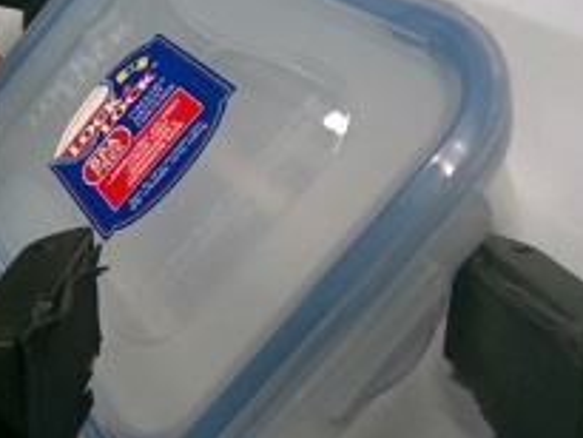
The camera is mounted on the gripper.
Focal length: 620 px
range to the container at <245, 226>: 3.9 inches
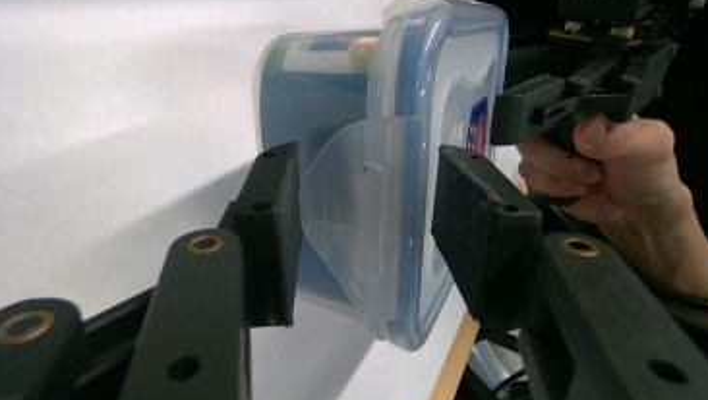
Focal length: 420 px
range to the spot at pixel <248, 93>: 7.6 inches
